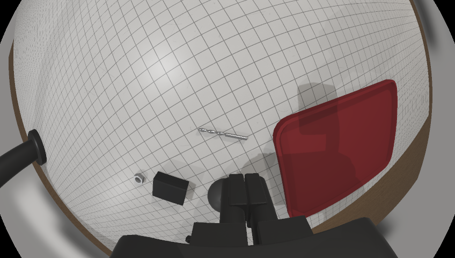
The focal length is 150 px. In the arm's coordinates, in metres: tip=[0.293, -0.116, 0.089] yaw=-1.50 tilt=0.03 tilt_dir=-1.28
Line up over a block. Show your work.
Block: pixel (169, 188)
Where the gripper would land: (236, 150)
Offset right in the picture ≈ -0.076 m
Offset up in the picture ≈ -0.037 m
Picture right, in the arm's axes = (cos(yaw), sin(yaw)) = (cos(-1.50), sin(-1.50)) = (0.071, -0.997)
Picture up, in the arm's axes = (-sin(yaw), cos(yaw)) = (0.997, 0.071)
Move = offset right × picture right + offset up × picture up = -0.076 × (0.071, -0.997) + (-0.037) × (0.997, 0.071) = (-0.042, 0.073) m
Target = tip + move = (0.293, -0.116) + (-0.042, 0.073) = (0.251, -0.043) m
Length of the move = √((-0.042)² + 0.073²) = 0.084 m
Lined up already (within 0.02 m)? 0.084 ≥ 0.02, so no
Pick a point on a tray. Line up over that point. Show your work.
Tray: pixel (335, 146)
Where the gripper would land: (236, 150)
Offset right in the picture ≈ 0.130 m
Offset up in the picture ≈ -0.002 m
Picture right, in the arm's axes = (cos(yaw), sin(yaw)) = (cos(-1.50), sin(-1.50)) = (0.071, -0.997)
Picture up, in the arm's axes = (-sin(yaw), cos(yaw)) = (0.997, 0.071)
Move = offset right × picture right + offset up × picture up = 0.130 × (0.071, -0.997) + (-0.002) × (0.997, 0.071) = (0.007, -0.130) m
Target = tip + move = (0.293, -0.116) + (0.007, -0.130) = (0.300, -0.246) m
Length of the move = √(0.007² + (-0.130)²) = 0.130 m
Lined up already (within 0.02 m)? 0.130 ≥ 0.02, so no
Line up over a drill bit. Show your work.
Drill bit: pixel (225, 134)
Where the gripper would land: (236, 150)
Offset right in the picture ≈ -0.012 m
Offset up in the picture ≈ 0.020 m
Picture right, in the arm's axes = (cos(yaw), sin(yaw)) = (cos(-1.50), sin(-1.50)) = (0.071, -0.997)
Picture up, in the arm's axes = (-sin(yaw), cos(yaw)) = (0.997, 0.071)
Move = offset right × picture right + offset up × picture up = -0.012 × (0.071, -0.997) + 0.020 × (0.997, 0.071) = (0.019, 0.013) m
Target = tip + move = (0.293, -0.116) + (0.019, 0.013) = (0.312, -0.103) m
Length of the move = √(0.019² + 0.013²) = 0.023 m
Lined up already (within 0.02 m)? 0.023 ≥ 0.02, so no
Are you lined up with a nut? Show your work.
Nut: pixel (137, 179)
Where the gripper would land: (236, 150)
Offset right in the picture ≈ -0.129 m
Offset up in the picture ≈ -0.041 m
Picture right, in the arm's axes = (cos(yaw), sin(yaw)) = (cos(-1.50), sin(-1.50)) = (0.071, -0.997)
Picture up, in the arm's axes = (-sin(yaw), cos(yaw)) = (0.997, 0.071)
Move = offset right × picture right + offset up × picture up = -0.129 × (0.071, -0.997) + (-0.041) × (0.997, 0.071) = (-0.050, 0.126) m
Target = tip + move = (0.293, -0.116) + (-0.050, 0.126) = (0.243, 0.010) m
Length of the move = √((-0.050)² + 0.126²) = 0.136 m
Lined up (within 0.02 m)? 0.136 ≥ 0.02, so no
